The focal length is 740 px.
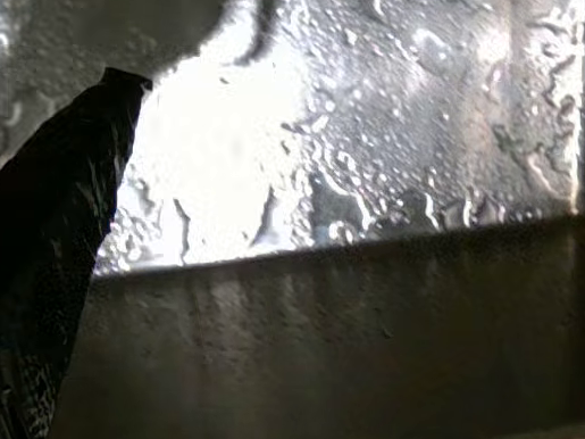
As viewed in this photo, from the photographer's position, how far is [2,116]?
46.3 centimetres

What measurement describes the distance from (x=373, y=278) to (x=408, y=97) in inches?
4.77

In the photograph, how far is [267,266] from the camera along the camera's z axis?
496 millimetres

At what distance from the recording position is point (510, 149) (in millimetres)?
499

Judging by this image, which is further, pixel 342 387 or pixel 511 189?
pixel 511 189

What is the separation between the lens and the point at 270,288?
1.543 ft

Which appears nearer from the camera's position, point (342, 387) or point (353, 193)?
point (342, 387)

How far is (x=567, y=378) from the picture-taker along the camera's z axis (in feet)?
1.190

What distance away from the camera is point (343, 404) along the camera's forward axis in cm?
36.5

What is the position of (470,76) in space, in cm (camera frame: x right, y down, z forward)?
(11.8, -9.5, 48.1)

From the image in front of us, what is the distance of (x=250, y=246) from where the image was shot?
0.511 meters

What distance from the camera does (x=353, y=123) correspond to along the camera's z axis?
0.489 m

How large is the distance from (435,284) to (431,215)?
0.072 meters

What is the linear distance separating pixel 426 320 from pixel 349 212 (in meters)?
0.115

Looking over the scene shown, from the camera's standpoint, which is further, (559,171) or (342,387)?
(559,171)

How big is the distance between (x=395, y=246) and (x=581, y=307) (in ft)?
0.438

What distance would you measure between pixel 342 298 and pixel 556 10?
0.759 ft

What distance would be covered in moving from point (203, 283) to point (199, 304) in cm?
2.5

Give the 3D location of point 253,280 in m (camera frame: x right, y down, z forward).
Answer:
(-0.024, 0.038, 0.481)

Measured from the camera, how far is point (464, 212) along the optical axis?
511 millimetres

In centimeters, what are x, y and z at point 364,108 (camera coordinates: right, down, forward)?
(4.8, -7.4, 48.5)
